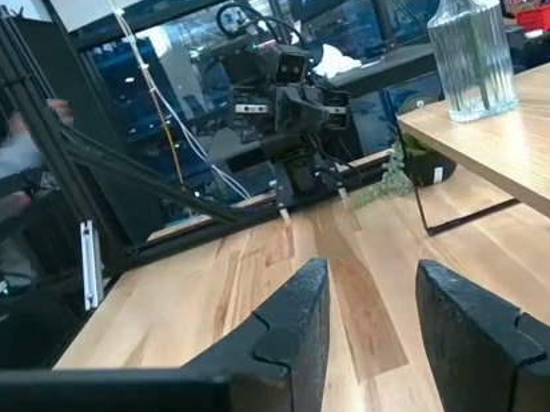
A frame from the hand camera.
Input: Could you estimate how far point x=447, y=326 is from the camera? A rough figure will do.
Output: 8cm
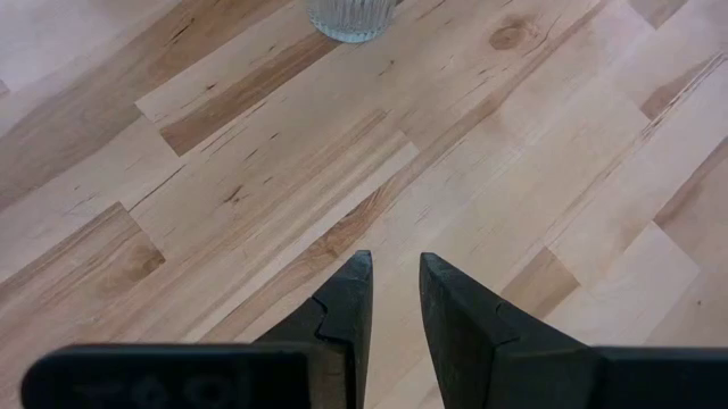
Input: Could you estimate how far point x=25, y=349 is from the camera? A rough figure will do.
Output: 18cm
